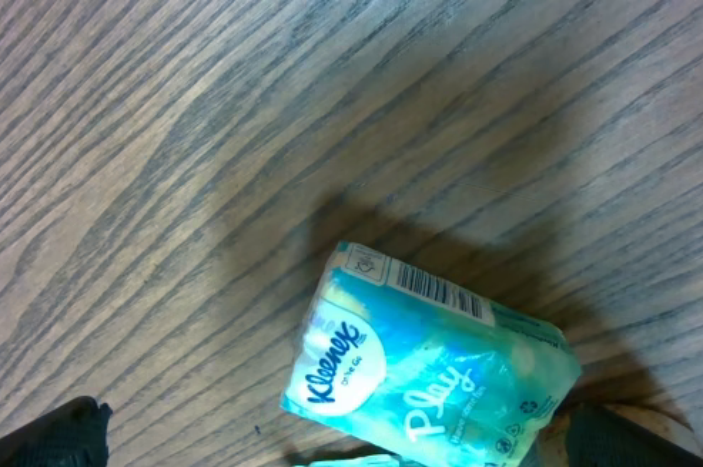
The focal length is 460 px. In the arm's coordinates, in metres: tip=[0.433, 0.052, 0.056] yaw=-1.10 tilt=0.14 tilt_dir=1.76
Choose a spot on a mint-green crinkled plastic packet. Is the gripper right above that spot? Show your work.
Mint-green crinkled plastic packet: at (432, 372)
Going straight down, the gripper lands at: (362, 347)
Gap right in the picture ~ 0.018 m
Gap up in the picture ~ -0.004 m
Picture right, in the arm's axes = (cos(yaw), sin(yaw)) = (cos(-1.10), sin(-1.10)) = (0.454, -0.891)
Picture up, in the arm's axes = (-sin(yaw), cos(yaw)) = (0.891, 0.454)
Move = gap right * picture right + gap up * picture up = 0.018 * (0.454, -0.891) + (-0.004) * (0.891, 0.454) = (0.005, -0.018) m
Goal = tip + move = (0.433, 0.052) + (0.005, -0.018) = (0.438, 0.034) m
Distance to move = sqrt(0.005**2 + (-0.018)**2) = 0.019 m
Lined up (within 0.02 m)? 0.019 < 0.02, so yes
